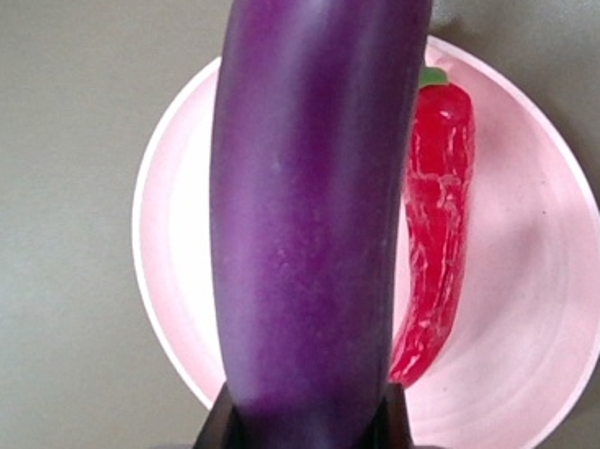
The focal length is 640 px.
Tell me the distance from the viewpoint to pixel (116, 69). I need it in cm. 29.5 centimeters or so.
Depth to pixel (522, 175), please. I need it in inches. About 8.9 inches from the camera.
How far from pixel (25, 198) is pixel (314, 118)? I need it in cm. The distance is about 27.2 centimeters.
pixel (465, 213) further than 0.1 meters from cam Yes
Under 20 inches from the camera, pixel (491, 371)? Yes
